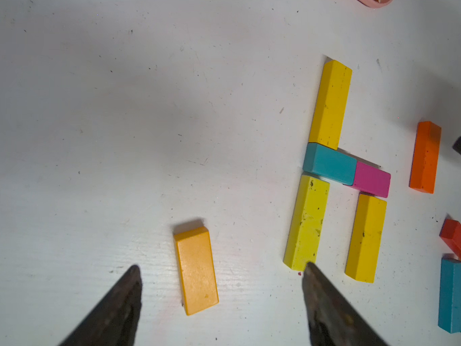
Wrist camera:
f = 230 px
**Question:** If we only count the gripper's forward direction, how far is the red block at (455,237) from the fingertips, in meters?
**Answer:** 0.16 m along the approach axis.

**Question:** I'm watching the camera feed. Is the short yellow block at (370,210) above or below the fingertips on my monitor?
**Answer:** The short yellow block at (370,210) appears above the fingertips in the picture.

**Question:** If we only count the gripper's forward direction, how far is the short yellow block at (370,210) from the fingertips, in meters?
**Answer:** 0.14 m along the approach axis.

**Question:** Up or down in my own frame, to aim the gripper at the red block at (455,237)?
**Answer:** For pointing at the red block at (455,237), the required vertical shift in gripper coordinates is down.

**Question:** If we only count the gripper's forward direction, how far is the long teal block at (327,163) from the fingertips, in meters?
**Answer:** 0.14 m along the approach axis.

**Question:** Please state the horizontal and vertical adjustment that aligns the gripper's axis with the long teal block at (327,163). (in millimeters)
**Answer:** You'd move 113 mm to the right and 35 mm down.

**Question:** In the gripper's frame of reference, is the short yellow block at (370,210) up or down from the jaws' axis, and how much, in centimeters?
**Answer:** Go 9 cm down.

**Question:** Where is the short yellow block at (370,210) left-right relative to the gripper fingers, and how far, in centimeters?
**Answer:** 17 cm to the right or so.

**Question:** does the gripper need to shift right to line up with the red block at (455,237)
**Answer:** yes

